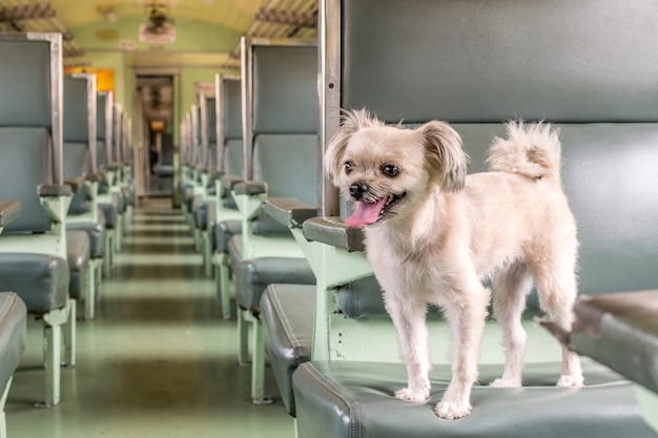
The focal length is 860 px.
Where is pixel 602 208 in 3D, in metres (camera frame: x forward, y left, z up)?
(2.12, -0.68, 0.03)

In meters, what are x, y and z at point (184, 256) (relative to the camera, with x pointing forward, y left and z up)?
(7.62, 1.28, -0.34)

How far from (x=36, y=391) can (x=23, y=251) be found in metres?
0.54

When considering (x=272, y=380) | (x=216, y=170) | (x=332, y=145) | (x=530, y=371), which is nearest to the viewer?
(x=332, y=145)

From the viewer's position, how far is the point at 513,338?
6.02 feet

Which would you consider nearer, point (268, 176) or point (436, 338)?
point (436, 338)

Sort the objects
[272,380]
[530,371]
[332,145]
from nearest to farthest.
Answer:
[332,145] → [530,371] → [272,380]

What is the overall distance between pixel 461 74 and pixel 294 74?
6.17 feet

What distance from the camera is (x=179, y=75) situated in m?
17.1

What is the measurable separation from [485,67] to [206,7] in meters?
14.2

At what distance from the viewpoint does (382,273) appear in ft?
5.34

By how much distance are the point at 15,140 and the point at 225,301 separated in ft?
5.59

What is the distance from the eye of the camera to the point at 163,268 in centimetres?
685

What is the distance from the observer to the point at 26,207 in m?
3.37

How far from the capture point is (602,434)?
58.8 inches

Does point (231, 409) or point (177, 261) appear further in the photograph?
point (177, 261)

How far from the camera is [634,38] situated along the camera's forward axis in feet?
7.22

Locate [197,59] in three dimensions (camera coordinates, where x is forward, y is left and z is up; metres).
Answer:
(17.19, 2.64, 3.20)

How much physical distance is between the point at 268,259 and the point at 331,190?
111 cm

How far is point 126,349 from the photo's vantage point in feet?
13.3

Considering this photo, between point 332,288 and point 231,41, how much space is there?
15.4 meters

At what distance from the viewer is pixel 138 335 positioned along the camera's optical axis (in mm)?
4359

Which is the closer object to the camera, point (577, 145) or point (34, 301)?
point (577, 145)
